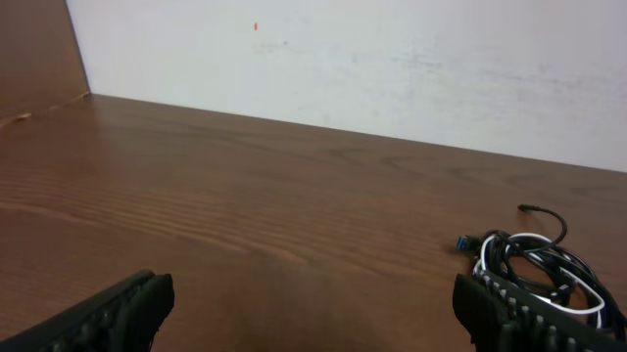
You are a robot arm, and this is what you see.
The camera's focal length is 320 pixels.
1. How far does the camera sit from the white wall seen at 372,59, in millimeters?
That's 548 millimeters.
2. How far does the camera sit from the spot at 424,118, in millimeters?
About 588 millimeters.
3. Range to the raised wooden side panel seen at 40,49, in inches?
21.5 inches or so.
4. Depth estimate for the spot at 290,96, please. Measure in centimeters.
Estimated at 60.2 centimeters.
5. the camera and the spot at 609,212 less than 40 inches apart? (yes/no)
yes
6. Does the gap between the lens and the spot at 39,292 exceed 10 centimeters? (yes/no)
yes
